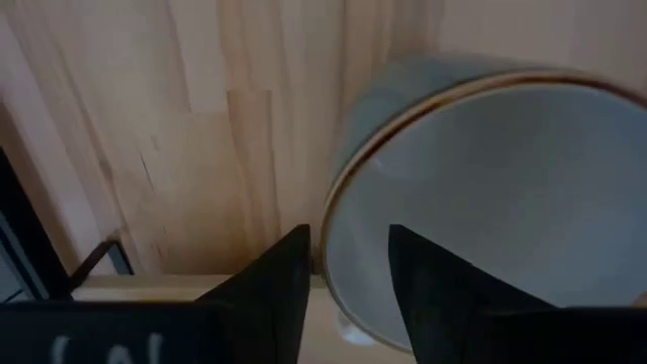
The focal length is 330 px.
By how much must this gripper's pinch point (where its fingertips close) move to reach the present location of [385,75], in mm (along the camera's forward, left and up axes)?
(69, -23, 79)

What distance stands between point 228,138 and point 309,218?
76 millimetres

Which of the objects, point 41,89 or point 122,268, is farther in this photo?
point 122,268

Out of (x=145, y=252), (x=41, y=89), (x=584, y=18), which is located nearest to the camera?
(x=584, y=18)

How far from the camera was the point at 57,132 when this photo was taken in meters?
0.208

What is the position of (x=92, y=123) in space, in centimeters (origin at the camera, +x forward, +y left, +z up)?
(20.3, 14.6, 3.9)

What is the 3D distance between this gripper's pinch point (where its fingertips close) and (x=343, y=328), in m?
0.125

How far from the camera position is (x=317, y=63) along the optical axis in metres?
0.180

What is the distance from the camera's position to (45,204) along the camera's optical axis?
0.769ft

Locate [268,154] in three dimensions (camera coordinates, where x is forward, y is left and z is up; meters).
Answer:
(0.207, 0.036, 0.020)

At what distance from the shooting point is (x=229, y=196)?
0.224 metres

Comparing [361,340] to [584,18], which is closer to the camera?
[584,18]

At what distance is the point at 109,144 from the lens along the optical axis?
0.210 meters

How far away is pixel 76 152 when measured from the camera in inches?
8.41

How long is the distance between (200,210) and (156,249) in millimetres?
55

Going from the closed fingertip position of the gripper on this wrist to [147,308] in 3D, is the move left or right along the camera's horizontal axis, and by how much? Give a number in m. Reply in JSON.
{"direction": "left", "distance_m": 0.029}

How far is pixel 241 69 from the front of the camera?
0.184 meters

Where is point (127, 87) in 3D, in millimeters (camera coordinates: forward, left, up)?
(192, 117, 58)

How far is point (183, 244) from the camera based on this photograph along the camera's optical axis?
245mm

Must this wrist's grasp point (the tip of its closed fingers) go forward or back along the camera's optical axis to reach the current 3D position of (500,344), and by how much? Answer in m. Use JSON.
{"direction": "back", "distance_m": 0.058}

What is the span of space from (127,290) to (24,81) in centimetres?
14.0

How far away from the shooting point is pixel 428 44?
173 mm

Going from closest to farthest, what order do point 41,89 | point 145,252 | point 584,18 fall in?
point 584,18 → point 41,89 → point 145,252

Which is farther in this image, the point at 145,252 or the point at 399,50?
the point at 145,252

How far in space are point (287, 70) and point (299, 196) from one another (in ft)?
0.267

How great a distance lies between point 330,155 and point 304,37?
0.069m

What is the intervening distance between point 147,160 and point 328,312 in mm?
153
